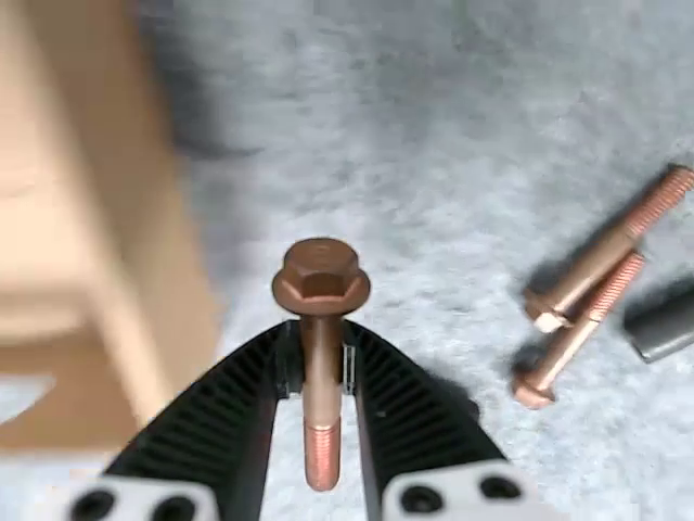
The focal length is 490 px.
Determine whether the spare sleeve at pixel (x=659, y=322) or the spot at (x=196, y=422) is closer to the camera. The spot at (x=196, y=422)
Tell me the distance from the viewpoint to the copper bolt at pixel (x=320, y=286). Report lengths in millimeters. 107 millimeters
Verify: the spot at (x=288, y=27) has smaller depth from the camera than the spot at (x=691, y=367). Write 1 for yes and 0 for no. 1
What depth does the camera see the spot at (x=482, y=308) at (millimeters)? 206 millimeters
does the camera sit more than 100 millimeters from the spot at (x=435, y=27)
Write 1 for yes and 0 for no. 1
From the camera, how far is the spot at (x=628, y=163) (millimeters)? 175 millimeters
